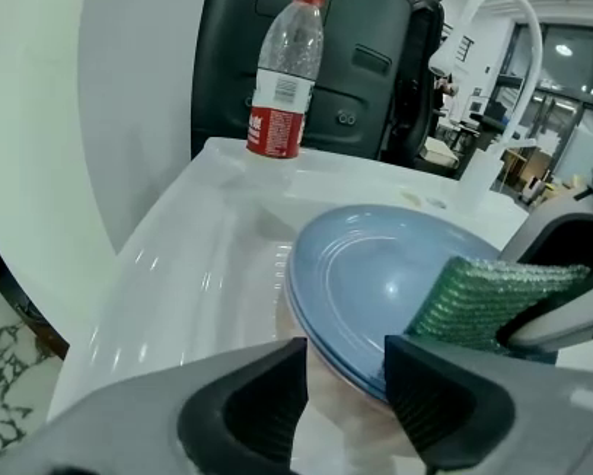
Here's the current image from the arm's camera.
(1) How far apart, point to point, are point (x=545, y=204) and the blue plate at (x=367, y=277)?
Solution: 14.7 cm.
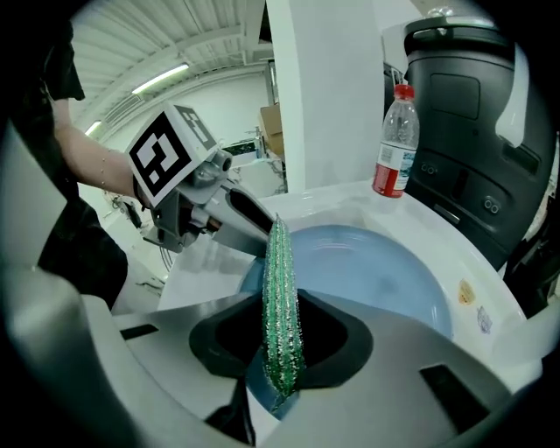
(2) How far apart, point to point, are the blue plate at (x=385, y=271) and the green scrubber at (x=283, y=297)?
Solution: 16.6 cm.
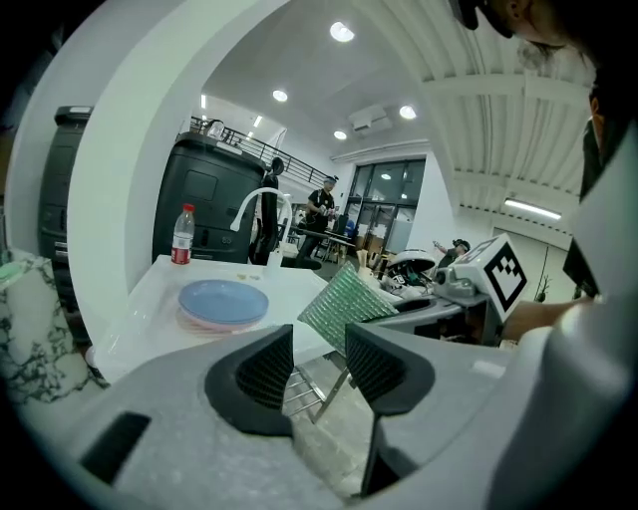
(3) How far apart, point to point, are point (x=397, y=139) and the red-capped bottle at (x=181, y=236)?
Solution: 650.0 cm.
